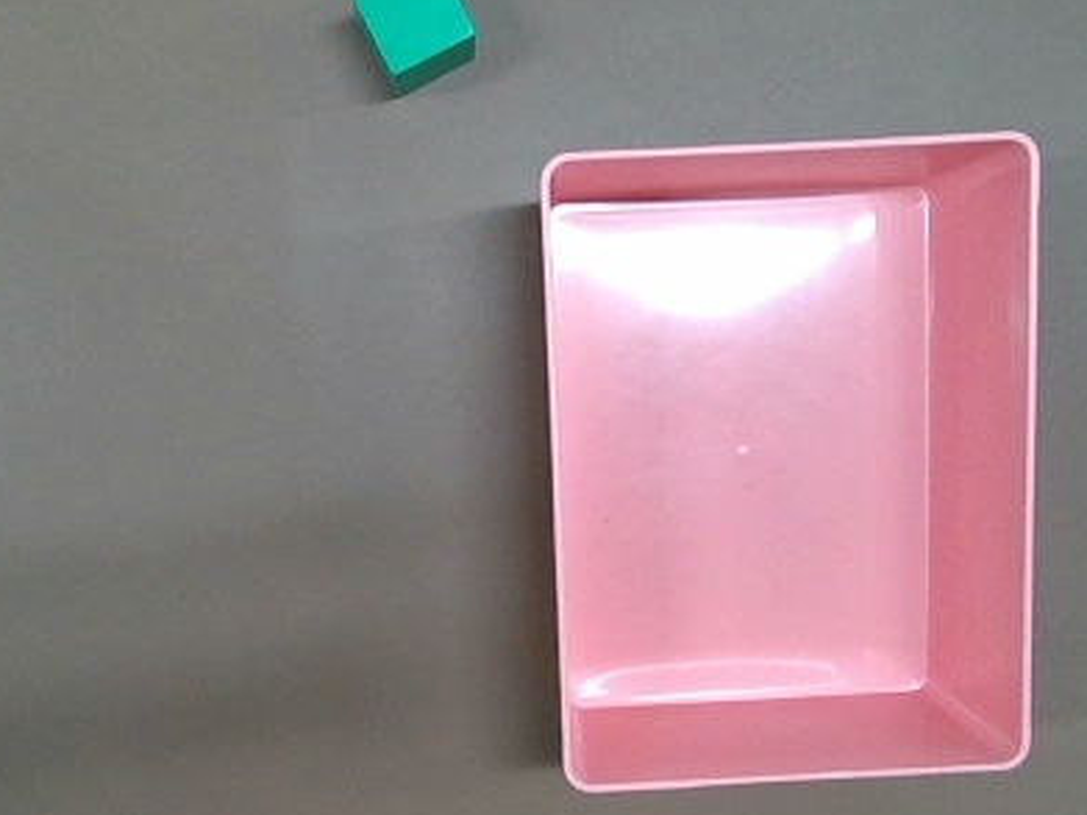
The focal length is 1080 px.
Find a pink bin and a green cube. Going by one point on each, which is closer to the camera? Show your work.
Pink bin: at (790, 326), depth ≈ 61.9 cm
Green cube: at (412, 12), depth ≈ 55.4 cm
Compare the depths: 55.4 < 61.9
Answer: green cube
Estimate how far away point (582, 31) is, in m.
0.597
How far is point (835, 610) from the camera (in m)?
0.643
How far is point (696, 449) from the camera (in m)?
0.629
